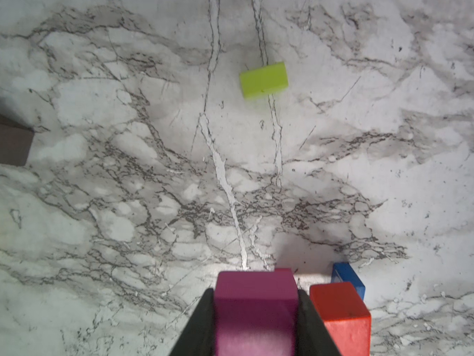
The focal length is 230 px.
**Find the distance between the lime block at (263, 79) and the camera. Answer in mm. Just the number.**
152

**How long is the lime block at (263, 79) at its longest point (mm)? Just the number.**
31

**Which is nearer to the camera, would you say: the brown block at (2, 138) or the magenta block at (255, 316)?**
magenta block

